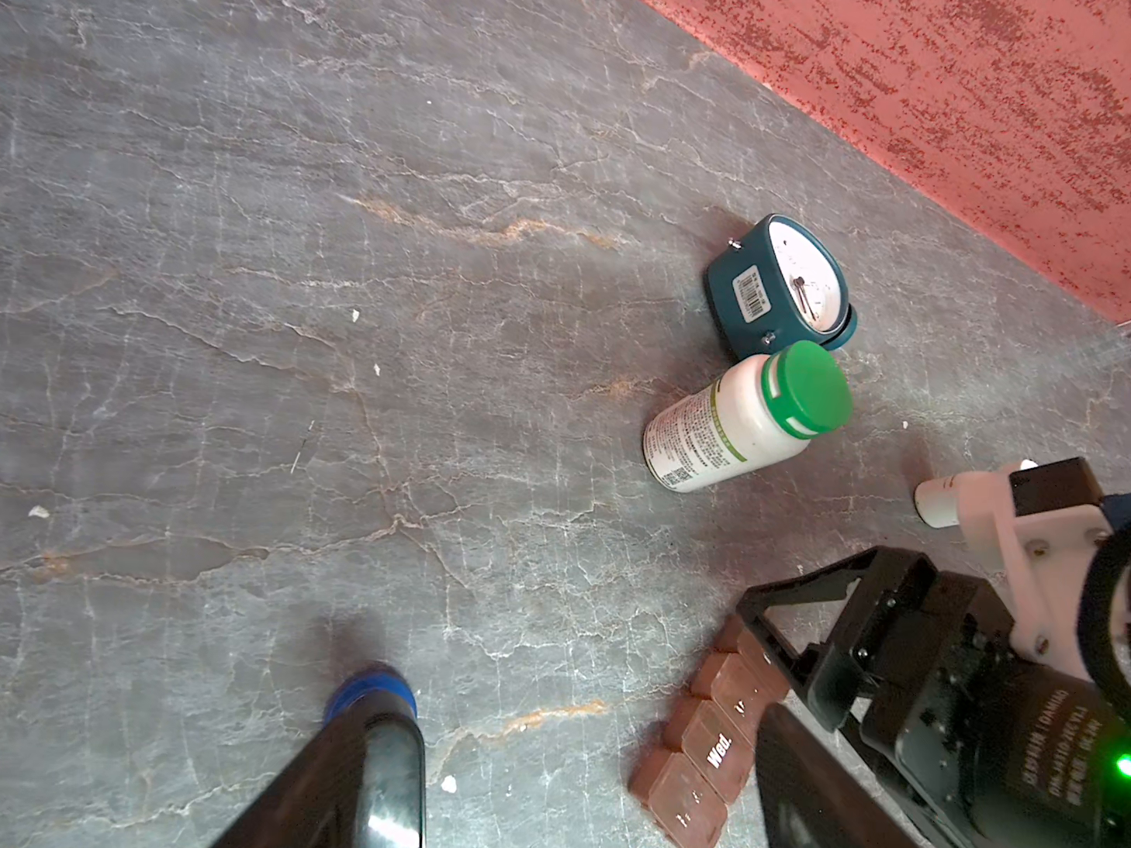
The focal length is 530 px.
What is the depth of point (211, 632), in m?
0.208
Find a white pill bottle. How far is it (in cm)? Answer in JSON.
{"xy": [779, 398], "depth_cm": 23.4}
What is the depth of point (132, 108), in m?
0.252
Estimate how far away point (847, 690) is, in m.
0.185
